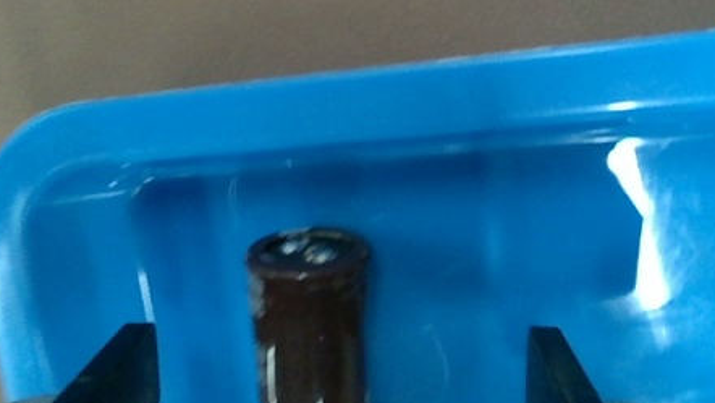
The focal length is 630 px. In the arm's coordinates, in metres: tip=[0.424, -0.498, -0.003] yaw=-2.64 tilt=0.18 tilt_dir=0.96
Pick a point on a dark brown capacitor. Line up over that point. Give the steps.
Dark brown capacitor: at (314, 360)
Going straight down, the gripper lands at: (342, 360)
Error right in the picture ≈ -0.001 m
Error up in the picture ≈ 0.013 m
Picture right, in the arm's axes = (cos(yaw), sin(yaw)) = (cos(-2.64), sin(-2.64)) = (-0.877, -0.481)
Picture up, in the arm's axes = (-sin(yaw), cos(yaw)) = (0.481, -0.877)
Move = error right × picture right + error up × picture up = -0.001 × (-0.877, -0.481) + 0.013 × (0.481, -0.877) = (0.007, -0.011) m
New position = tip + move = (0.424, -0.498) + (0.007, -0.011) = (0.431, -0.509) m
Length of the move = √(0.007² + (-0.011)²) = 0.013 m
Lined up before the move (within 0.02 m)? 0.013 < 0.02, so yes
